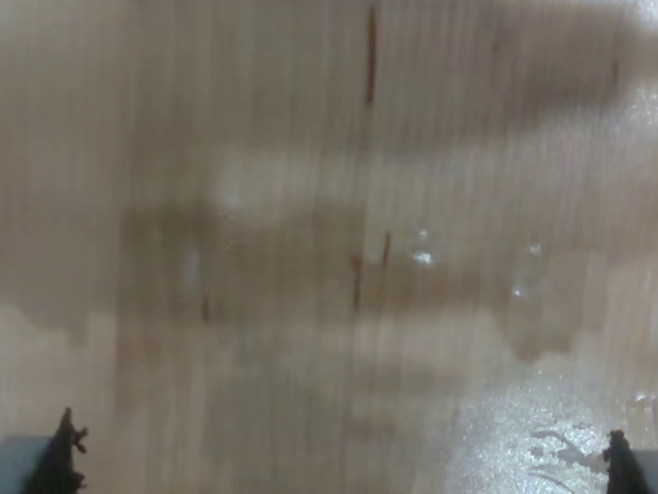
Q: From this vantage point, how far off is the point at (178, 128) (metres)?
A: Its depth is about 0.179 metres.
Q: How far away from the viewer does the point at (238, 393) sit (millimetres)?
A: That's 192 millimetres.
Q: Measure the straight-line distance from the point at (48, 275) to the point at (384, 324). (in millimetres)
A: Straight line: 67 millimetres.
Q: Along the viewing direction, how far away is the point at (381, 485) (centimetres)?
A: Looks like 19.6 centimetres.
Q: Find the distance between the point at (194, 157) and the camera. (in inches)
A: Maybe 7.1 inches.
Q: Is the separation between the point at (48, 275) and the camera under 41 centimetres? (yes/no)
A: yes
